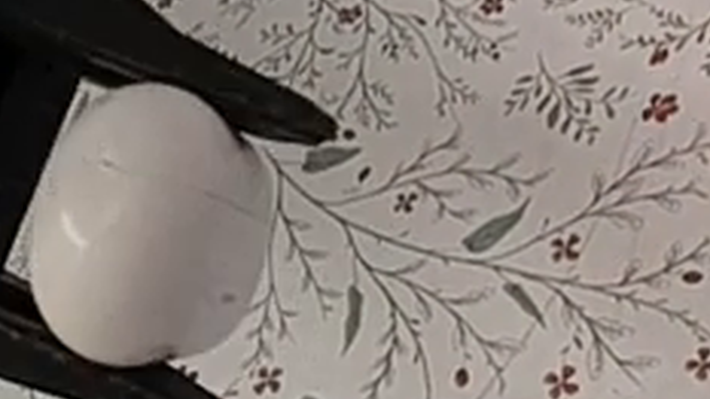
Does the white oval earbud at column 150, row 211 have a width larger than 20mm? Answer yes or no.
yes

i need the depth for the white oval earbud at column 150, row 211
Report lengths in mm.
132mm

